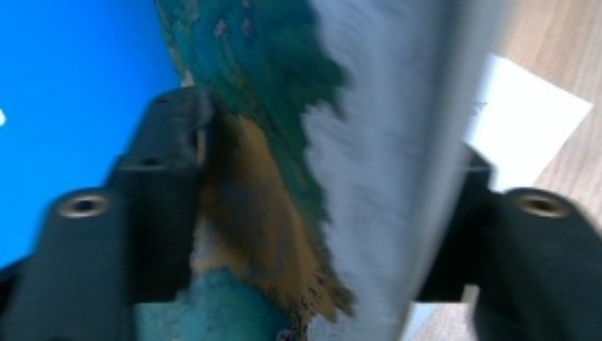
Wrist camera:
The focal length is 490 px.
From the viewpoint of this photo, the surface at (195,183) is 3.2 inches away.
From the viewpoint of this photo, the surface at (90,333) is 2.0 inches away.
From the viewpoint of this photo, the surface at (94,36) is 7.1 inches away.
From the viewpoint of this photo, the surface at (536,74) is 7.0 inches away.
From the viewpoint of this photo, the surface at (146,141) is 3.4 inches away.
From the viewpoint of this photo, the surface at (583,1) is 7.6 inches away.
